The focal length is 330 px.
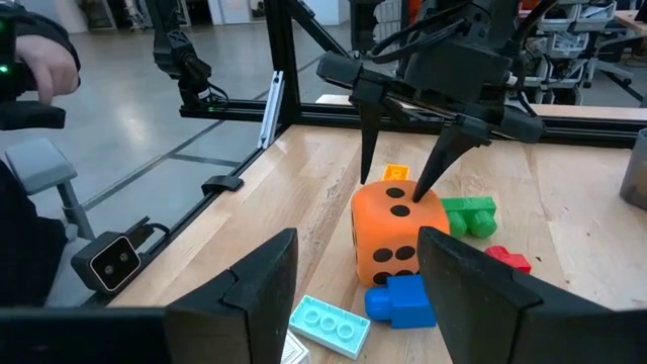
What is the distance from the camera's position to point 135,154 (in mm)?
2487

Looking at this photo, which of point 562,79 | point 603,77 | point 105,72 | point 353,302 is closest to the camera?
point 353,302

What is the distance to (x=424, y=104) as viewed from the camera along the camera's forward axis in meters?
0.266

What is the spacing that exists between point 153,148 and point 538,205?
8.892 ft

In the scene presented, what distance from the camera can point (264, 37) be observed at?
5.245 meters

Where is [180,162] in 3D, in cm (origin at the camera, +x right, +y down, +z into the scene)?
(-102.7, -14.9, 231.3)

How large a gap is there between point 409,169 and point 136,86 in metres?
4.534

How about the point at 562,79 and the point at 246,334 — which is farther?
the point at 562,79

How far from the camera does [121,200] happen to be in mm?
1933

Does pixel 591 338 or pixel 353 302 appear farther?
pixel 353 302

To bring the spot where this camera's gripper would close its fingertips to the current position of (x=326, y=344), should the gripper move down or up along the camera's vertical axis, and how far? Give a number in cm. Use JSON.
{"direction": "down", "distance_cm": 11.2}

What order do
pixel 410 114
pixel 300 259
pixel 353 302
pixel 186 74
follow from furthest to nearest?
pixel 186 74 → pixel 410 114 → pixel 300 259 → pixel 353 302

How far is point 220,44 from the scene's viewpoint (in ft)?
16.688

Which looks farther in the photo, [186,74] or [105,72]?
[105,72]

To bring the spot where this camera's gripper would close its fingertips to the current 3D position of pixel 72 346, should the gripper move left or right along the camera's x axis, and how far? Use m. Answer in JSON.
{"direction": "left", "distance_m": 0.038}

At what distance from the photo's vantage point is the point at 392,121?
0.602 m

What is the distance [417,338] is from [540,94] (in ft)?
6.918

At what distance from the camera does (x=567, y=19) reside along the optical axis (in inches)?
62.68

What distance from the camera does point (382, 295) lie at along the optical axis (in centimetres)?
27.7

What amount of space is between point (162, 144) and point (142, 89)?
6.090 ft

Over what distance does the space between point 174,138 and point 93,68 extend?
11.992ft

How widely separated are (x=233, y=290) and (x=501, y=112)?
253 millimetres

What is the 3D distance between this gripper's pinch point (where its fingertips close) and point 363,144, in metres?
0.182

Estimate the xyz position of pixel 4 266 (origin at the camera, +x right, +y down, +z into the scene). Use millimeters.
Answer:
(-515, 134, 519)

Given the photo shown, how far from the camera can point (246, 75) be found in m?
3.616

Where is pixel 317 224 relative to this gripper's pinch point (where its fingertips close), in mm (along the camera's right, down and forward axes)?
(-19, 33, 294)

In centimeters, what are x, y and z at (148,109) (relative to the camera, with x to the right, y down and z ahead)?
(-182.3, -75.8, 334.0)
